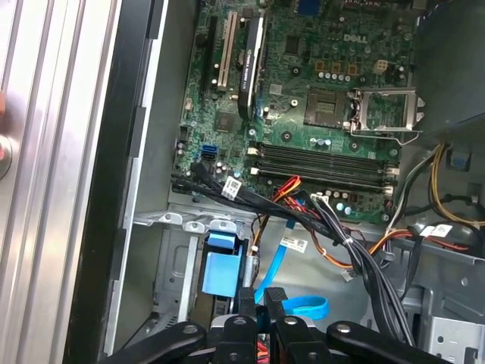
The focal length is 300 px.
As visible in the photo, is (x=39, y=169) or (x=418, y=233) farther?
(x=39, y=169)

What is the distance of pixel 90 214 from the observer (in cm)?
17.9

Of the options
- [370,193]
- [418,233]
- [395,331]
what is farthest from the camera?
[370,193]

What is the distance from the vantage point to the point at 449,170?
0.334 m

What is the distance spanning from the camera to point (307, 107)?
0.332 m

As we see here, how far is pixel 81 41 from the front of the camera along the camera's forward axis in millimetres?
367

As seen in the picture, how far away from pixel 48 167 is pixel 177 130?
0.560 feet

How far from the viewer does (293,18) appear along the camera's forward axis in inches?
13.33

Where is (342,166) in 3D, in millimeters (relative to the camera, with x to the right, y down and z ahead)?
(109, -20, 321)

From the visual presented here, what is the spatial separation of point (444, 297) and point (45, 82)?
468 millimetres

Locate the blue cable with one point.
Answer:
(303, 302)

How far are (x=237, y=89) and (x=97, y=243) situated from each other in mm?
229

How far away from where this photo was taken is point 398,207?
31.8 cm

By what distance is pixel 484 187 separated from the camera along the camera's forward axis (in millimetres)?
330

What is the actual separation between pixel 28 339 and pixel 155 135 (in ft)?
0.999

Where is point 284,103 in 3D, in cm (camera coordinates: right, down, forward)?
(4.9, -9.1, 33.6)

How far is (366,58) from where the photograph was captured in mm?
333

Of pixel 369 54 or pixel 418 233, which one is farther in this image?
pixel 369 54
